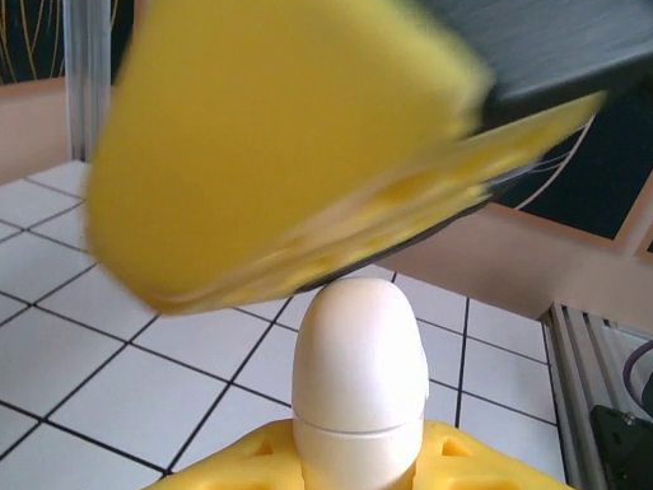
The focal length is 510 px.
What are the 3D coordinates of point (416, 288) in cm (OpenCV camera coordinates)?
(11.7, 5.6, 64.6)

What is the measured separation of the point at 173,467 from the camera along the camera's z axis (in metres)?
0.350

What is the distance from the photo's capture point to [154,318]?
48.4cm

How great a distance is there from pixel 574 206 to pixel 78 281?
1.939 ft

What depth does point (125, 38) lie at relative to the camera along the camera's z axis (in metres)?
0.721

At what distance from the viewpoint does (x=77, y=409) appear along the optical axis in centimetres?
37.5

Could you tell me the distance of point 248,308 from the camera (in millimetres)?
529

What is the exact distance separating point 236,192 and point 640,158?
0.679 meters

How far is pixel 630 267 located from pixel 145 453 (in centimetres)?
62.1

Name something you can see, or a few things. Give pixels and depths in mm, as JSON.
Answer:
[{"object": "white egg-shaped charging case", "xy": [359, 396], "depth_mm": 70}]

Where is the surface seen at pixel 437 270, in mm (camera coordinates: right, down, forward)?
(161, 37, 725)

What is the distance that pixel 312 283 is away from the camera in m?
0.088

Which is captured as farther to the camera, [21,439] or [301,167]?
[21,439]

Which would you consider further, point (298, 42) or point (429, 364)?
point (429, 364)

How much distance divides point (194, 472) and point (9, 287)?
49.6cm

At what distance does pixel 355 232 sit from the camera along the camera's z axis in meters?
0.065

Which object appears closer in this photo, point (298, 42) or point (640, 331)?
point (298, 42)

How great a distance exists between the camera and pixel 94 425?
0.366 m
